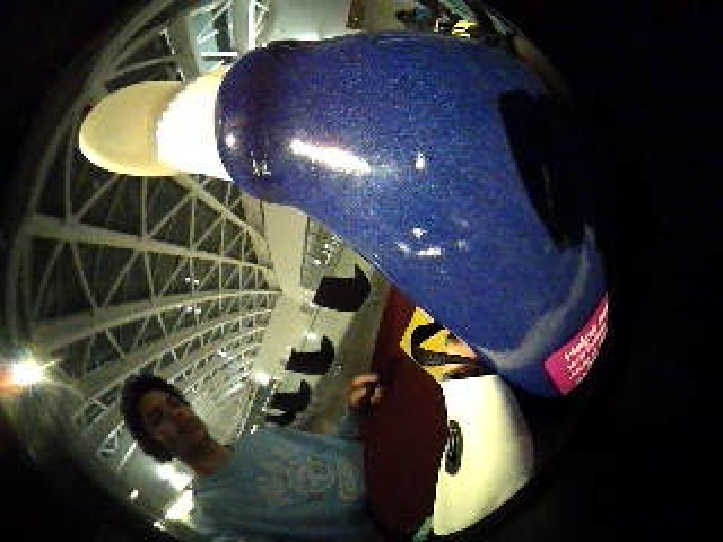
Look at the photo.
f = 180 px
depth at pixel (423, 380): 25.0 cm.
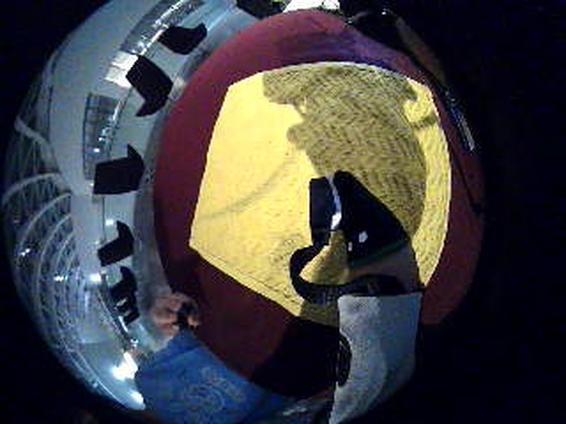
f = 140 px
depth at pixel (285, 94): 12.2 cm.
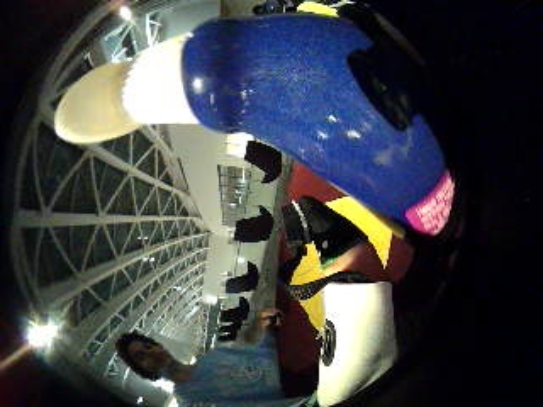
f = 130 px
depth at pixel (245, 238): 227.0 cm.
